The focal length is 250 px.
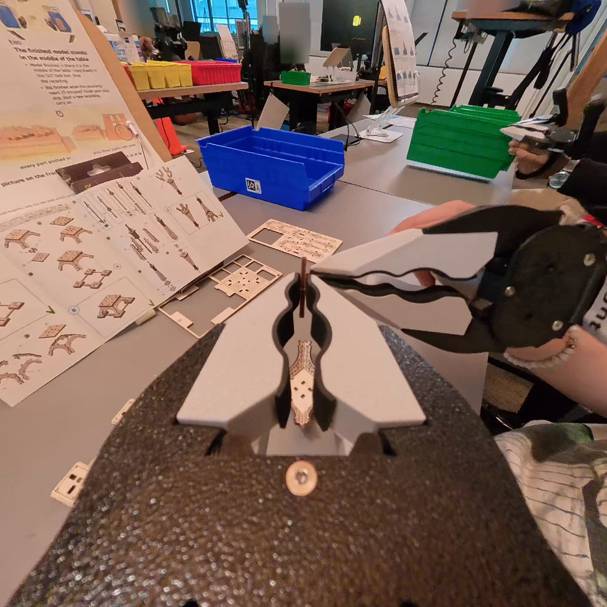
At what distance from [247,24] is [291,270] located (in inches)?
182.10

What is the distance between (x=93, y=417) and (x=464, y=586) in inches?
12.50

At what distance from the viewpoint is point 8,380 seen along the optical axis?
0.829ft

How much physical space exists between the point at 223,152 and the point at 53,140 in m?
0.309

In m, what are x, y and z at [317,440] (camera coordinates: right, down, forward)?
(0.013, 0.131, 0.243)

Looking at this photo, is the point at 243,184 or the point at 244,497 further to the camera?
the point at 243,184

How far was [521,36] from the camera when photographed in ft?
7.482

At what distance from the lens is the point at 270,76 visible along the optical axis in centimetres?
303.2

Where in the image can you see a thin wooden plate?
(302, 289)

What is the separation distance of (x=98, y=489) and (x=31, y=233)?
1.220ft

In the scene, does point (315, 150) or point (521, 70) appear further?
point (521, 70)

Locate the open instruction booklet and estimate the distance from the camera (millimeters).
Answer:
(108, 262), 324 millimeters

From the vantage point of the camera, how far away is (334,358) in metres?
0.082

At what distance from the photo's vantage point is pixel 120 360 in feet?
0.962

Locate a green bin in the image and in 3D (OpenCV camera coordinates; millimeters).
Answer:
(460, 144), at (451, -458, 734)

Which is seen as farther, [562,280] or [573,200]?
[573,200]

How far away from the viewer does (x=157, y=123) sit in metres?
2.772

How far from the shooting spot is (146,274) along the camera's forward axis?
1.138 feet

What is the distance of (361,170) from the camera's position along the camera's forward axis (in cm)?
80.1

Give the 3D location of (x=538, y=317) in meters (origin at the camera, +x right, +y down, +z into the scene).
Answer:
(0.142, 0.009, 0.154)

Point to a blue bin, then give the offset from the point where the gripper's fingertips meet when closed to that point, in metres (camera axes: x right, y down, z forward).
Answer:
(272, 167), offset (-0.065, -0.270, 0.381)
